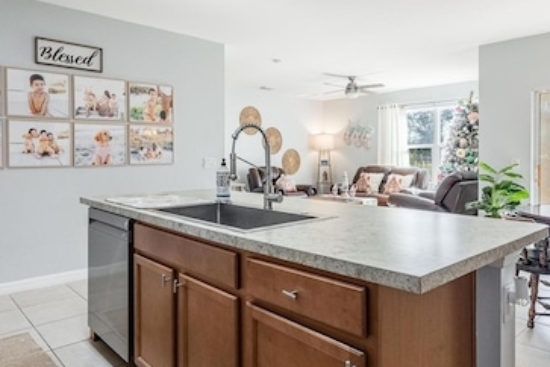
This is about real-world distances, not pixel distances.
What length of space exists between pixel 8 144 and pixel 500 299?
11.7ft

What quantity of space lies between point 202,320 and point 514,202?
392 centimetres

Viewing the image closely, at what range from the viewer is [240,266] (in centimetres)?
147

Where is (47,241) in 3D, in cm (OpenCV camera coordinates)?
(-201, 50, 357)

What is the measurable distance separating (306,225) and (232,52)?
4.02 m

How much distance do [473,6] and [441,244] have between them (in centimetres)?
314

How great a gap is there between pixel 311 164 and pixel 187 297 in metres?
7.96

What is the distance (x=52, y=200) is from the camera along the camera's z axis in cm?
357

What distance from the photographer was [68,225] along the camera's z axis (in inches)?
145

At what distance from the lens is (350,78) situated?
6.64 metres

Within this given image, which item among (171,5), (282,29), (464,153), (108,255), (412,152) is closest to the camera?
(108,255)

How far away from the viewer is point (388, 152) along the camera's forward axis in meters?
8.53

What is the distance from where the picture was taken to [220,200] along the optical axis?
7.77 feet

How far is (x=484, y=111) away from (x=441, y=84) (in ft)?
9.21

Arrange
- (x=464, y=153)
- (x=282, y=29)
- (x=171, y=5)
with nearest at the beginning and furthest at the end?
1. (x=171, y=5)
2. (x=282, y=29)
3. (x=464, y=153)

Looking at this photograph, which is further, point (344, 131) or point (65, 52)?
point (344, 131)

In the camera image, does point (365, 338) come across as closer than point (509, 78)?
Yes

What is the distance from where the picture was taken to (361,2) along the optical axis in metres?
3.48

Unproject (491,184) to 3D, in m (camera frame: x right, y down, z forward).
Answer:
(2.50, -0.01, 4.92)

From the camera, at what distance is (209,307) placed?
5.28 ft

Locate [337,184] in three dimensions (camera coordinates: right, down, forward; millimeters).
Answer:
(1271, -19, 8653)

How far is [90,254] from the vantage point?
2536 mm

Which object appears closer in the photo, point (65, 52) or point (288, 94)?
point (65, 52)
